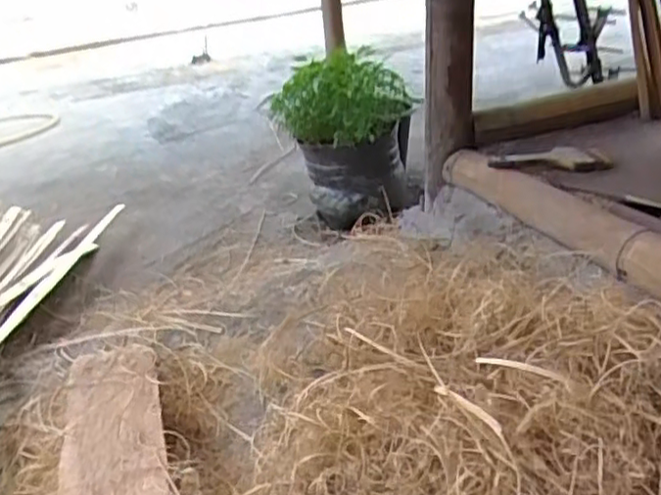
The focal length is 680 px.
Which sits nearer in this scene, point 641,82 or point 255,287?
point 255,287

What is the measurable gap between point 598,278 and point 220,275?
80.9 cm

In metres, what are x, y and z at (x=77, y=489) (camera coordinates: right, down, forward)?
(-0.282, 0.271, 0.772)

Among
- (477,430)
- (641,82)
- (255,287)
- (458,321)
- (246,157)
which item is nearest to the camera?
(477,430)

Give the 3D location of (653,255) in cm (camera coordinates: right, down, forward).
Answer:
(43.7, 1.1, 90.5)

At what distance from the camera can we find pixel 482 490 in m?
0.790

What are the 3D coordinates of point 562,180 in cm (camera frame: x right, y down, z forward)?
(39.3, -11.4, 113.9)

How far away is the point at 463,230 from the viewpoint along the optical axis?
49.98 inches

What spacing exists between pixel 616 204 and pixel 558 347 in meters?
0.347

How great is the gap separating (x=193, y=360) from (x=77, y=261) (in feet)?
1.845

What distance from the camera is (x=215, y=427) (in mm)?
959

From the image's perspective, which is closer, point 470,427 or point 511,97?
point 470,427

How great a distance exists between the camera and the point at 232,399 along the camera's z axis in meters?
1.013

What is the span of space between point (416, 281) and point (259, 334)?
271 millimetres

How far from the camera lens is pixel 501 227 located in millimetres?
1197

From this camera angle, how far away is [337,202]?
1.557m

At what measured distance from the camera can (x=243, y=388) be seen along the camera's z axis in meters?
1.025

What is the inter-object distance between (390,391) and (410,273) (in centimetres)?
26.1

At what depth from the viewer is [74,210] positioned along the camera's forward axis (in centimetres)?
174.9

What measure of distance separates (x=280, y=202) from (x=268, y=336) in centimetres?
74.5

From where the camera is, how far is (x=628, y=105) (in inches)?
55.12

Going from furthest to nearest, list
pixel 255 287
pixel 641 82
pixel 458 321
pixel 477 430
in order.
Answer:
1. pixel 641 82
2. pixel 255 287
3. pixel 458 321
4. pixel 477 430

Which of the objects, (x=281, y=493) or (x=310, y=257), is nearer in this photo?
(x=281, y=493)
